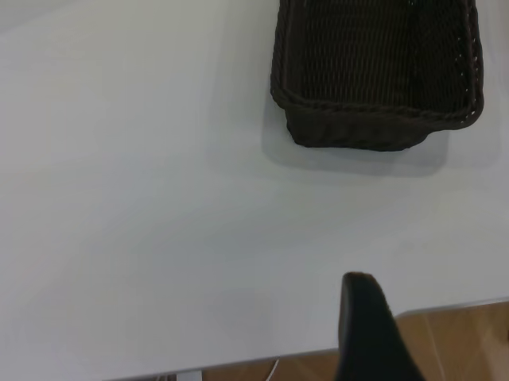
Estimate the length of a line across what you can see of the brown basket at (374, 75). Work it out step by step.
Actual size ≈ 19.6 cm
Opposite edges: (271, 75), (482, 75)
Size in pixels = 482 − 271 = 211 px
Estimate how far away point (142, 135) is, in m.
0.563
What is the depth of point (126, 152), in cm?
55.4
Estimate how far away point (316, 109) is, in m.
0.438
